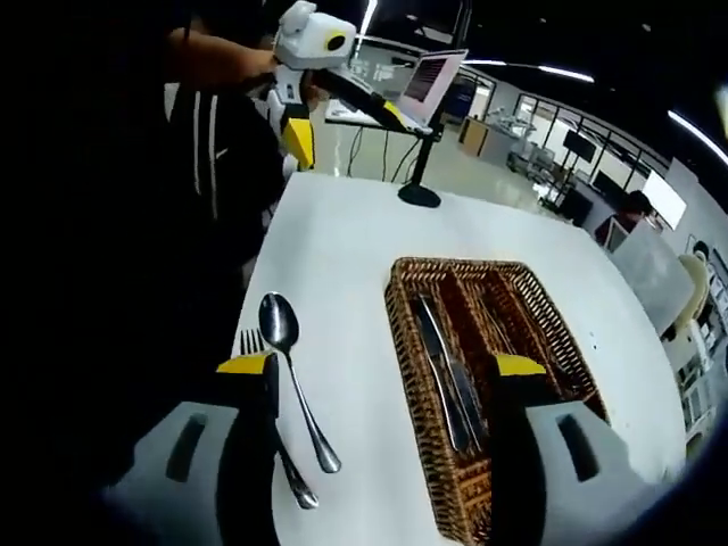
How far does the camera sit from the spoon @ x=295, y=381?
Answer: About 7.8 inches from the camera.
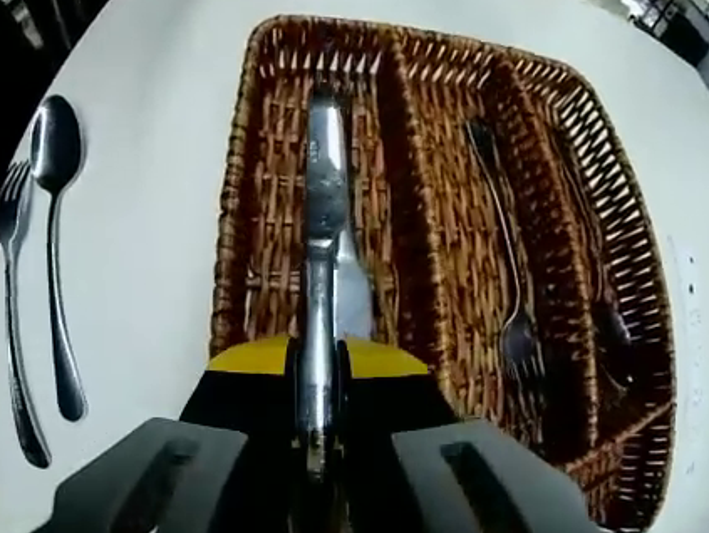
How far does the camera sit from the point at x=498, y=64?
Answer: About 8.0 inches from the camera.
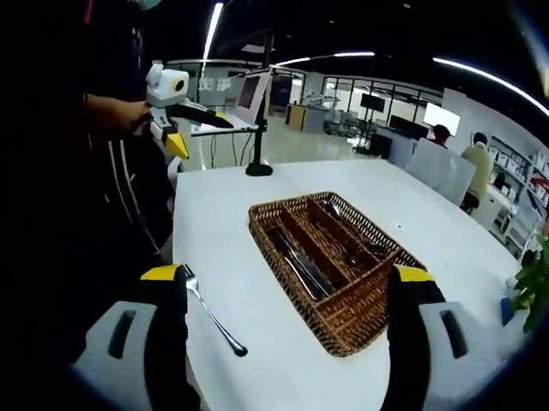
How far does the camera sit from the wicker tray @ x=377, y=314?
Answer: About 9.0 inches from the camera.
